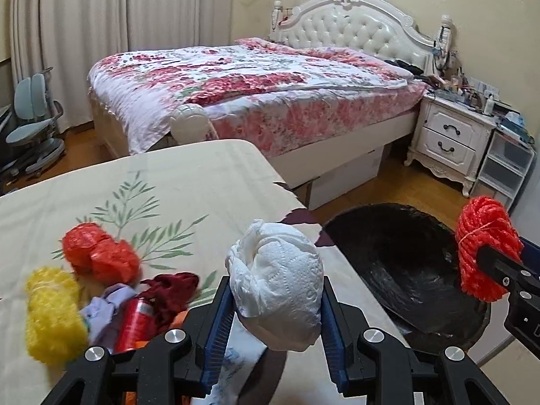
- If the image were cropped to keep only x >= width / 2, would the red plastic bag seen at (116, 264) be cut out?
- Yes.
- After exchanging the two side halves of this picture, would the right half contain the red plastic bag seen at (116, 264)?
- Yes.
